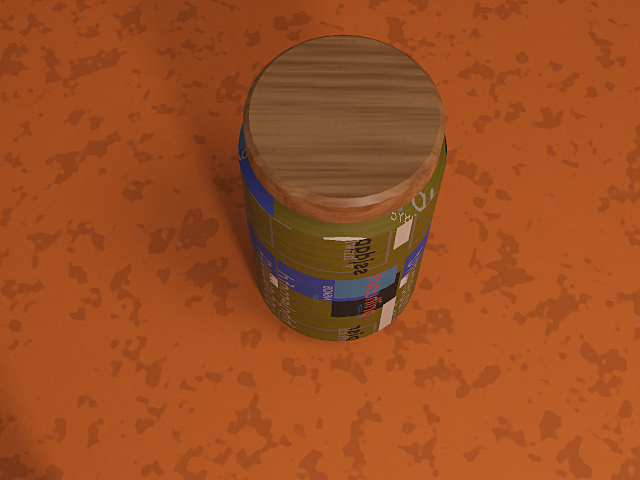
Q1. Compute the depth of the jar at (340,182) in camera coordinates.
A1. 29.2 cm

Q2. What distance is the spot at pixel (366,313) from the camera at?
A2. 37.0 cm

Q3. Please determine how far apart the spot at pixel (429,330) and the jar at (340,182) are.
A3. 13.1 cm

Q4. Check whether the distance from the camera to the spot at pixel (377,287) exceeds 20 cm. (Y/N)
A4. Y

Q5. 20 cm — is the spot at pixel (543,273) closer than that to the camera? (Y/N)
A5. N

